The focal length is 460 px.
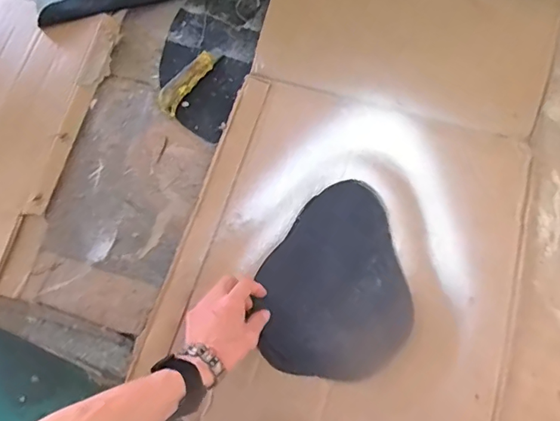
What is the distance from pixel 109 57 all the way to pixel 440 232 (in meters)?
0.60

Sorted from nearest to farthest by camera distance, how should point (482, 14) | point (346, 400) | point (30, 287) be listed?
point (346, 400)
point (30, 287)
point (482, 14)

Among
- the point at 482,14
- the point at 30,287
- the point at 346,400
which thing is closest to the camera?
the point at 346,400

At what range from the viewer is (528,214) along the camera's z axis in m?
0.68

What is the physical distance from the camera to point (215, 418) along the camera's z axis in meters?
0.61

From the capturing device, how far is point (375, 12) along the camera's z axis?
29.26 inches

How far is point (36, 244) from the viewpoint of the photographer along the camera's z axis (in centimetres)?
68.4

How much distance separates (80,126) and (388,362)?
0.59 m

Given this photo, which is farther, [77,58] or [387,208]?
[77,58]

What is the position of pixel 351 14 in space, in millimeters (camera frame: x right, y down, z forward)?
(116, -317, 747)

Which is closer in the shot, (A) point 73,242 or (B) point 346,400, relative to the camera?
(B) point 346,400

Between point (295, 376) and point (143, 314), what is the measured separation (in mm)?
228

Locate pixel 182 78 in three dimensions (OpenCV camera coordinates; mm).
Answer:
(-158, -215, 749)

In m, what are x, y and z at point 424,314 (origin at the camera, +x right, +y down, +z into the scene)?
(0.199, 0.144, 0.637)

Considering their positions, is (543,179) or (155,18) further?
(155,18)

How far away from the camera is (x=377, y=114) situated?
731 millimetres

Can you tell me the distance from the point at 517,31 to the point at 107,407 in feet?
2.55

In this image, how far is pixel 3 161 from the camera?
0.70 meters

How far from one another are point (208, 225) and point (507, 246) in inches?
17.09

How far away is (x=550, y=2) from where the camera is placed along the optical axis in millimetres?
766

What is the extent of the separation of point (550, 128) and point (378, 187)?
11.31 inches

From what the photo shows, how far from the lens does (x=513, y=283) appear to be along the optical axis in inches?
25.27

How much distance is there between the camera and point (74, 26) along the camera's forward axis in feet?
2.56
